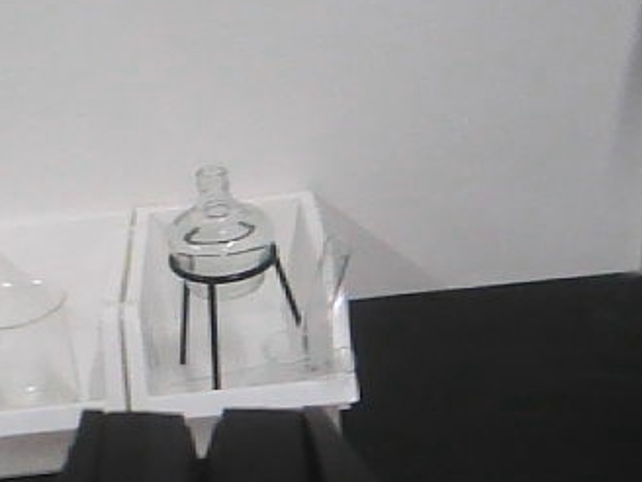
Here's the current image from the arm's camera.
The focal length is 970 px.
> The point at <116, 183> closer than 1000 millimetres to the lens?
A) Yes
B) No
A) Yes
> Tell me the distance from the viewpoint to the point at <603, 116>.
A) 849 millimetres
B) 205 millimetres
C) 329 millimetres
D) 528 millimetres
A) 849 millimetres
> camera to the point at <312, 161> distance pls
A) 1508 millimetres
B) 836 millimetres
B) 836 millimetres
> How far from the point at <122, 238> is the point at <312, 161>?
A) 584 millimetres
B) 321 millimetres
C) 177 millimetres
C) 177 millimetres
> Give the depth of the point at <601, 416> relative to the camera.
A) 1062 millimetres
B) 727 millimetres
B) 727 millimetres
